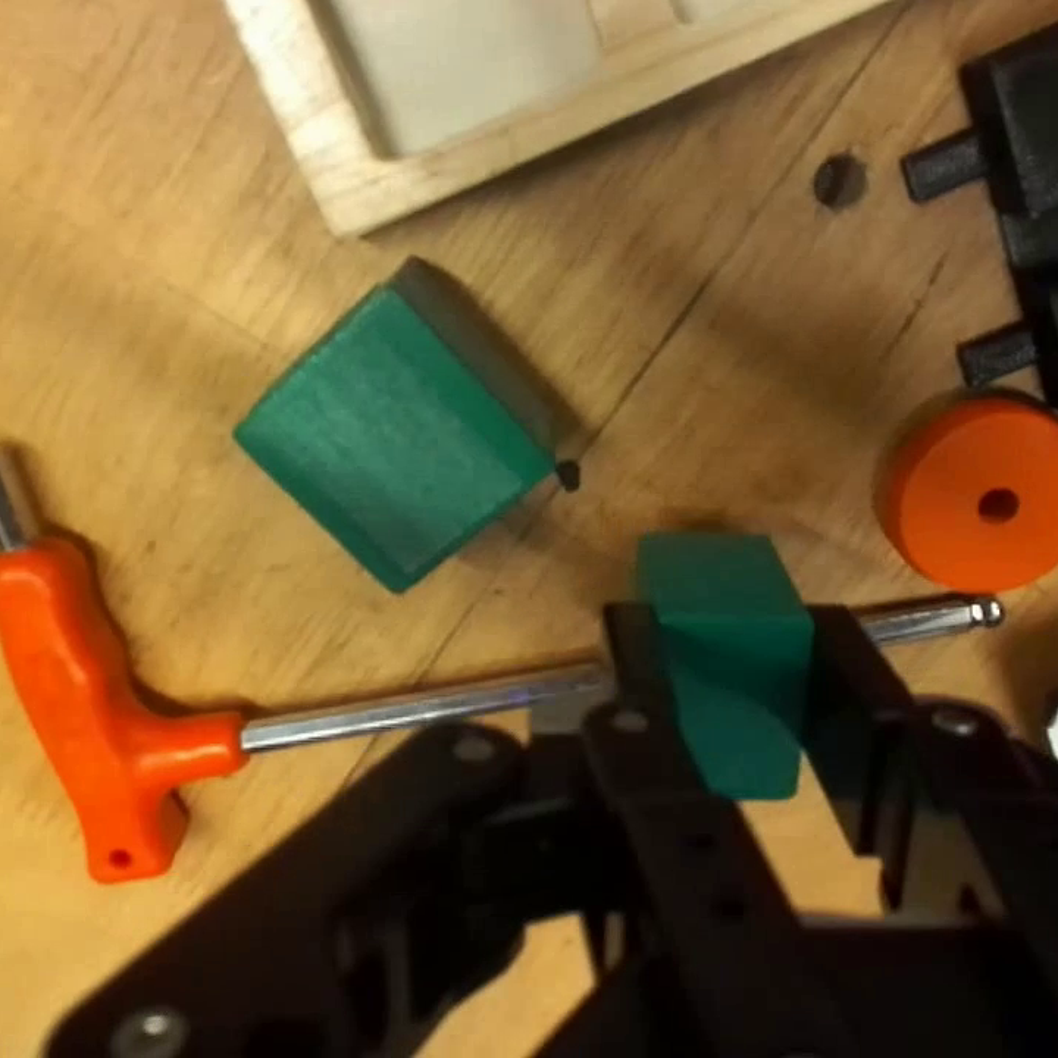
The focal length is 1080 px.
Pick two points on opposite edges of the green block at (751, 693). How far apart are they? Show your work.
Actual size ≈ 4.9 cm
Endpoints: (700, 532), (785, 800)
Size in the image = √((785 − 700)² + (800 − 532)²) = 281 px
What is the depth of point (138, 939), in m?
0.253
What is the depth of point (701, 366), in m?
0.196
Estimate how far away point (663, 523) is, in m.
0.208
